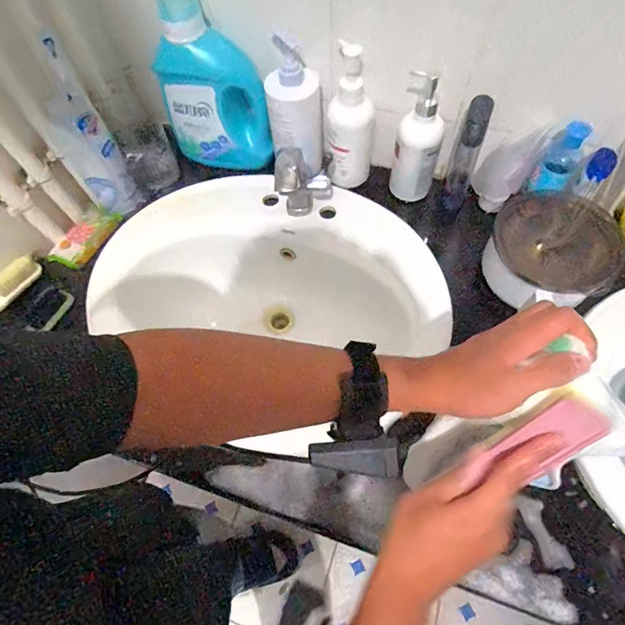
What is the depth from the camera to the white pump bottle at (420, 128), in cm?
63.0
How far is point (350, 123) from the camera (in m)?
0.595
